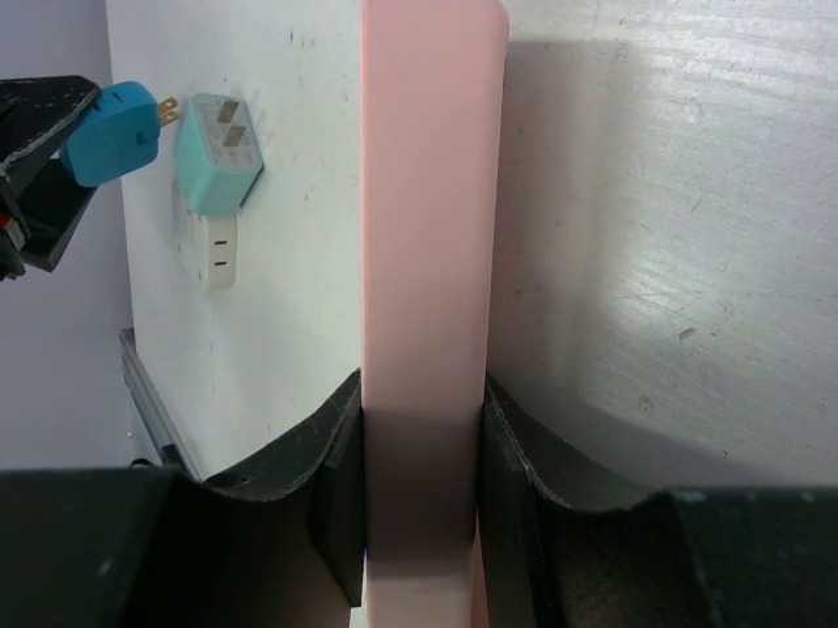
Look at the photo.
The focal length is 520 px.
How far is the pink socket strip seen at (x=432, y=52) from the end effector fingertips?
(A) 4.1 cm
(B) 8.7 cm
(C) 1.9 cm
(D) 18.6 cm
B
